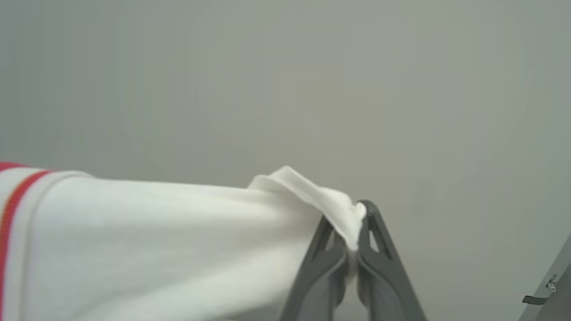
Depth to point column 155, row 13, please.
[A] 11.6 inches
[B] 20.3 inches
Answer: B
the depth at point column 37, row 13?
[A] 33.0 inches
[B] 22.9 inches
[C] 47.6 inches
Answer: B
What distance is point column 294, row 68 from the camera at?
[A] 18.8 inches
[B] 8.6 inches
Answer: A
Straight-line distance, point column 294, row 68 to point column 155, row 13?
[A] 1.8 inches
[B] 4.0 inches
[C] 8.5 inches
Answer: C
